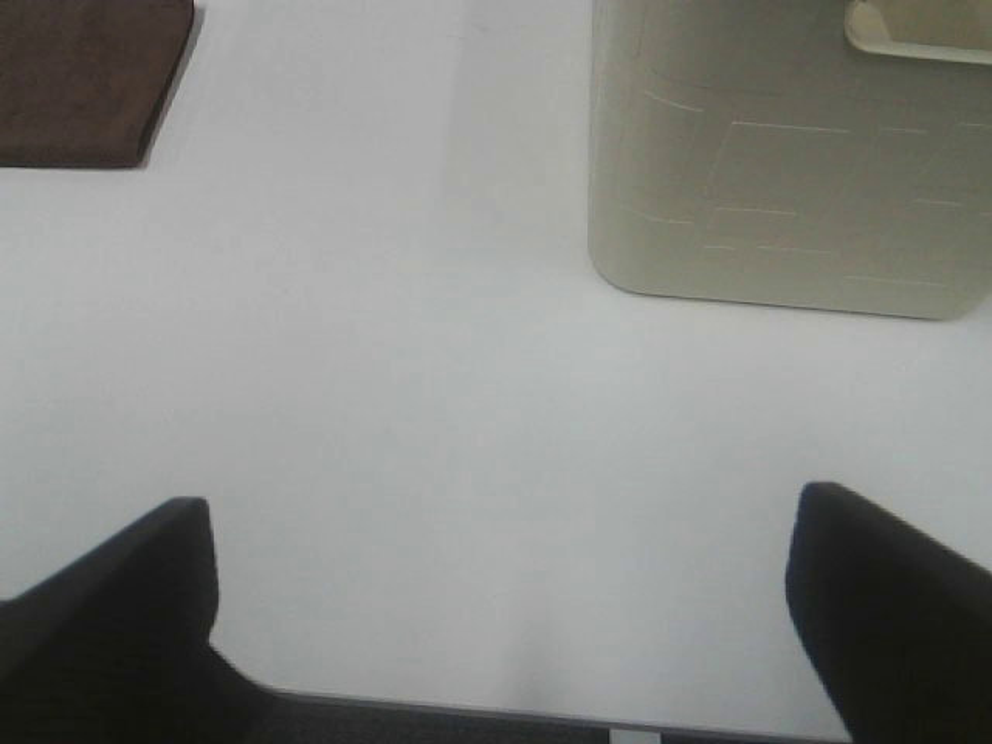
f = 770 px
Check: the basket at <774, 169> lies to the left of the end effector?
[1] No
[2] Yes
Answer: [1] No
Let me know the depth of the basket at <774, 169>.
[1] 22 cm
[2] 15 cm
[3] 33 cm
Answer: [3] 33 cm
